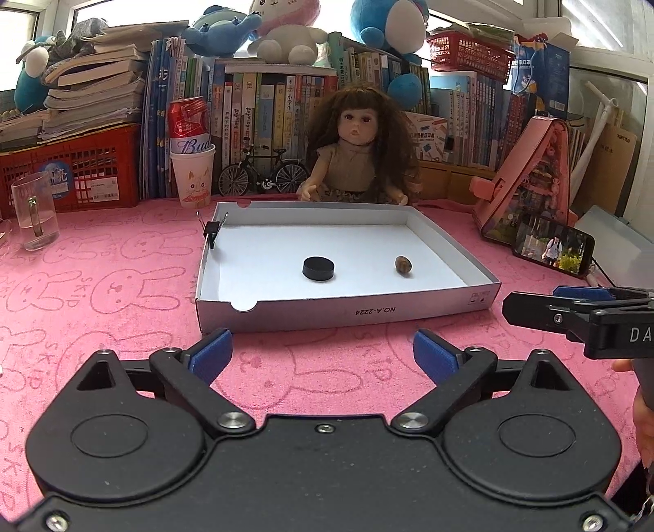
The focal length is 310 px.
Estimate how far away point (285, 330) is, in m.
0.25
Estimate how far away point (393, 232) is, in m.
0.46
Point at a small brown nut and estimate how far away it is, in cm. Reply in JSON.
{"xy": [403, 264], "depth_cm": 35.0}
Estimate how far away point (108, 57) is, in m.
0.33
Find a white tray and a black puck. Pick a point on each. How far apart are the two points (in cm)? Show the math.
White tray: pixel (253, 285), depth: about 29.8 cm
Black puck: pixel (319, 268), depth: about 32.2 cm
Offset across the image: about 6.7 cm
Depth offset = 32.2 - 29.8 = 2.4 cm
Total distance = sqrt(offset across the image^2 + depth offset^2) = sqrt(6.7^2 + 2.4^2) = 7.1 cm
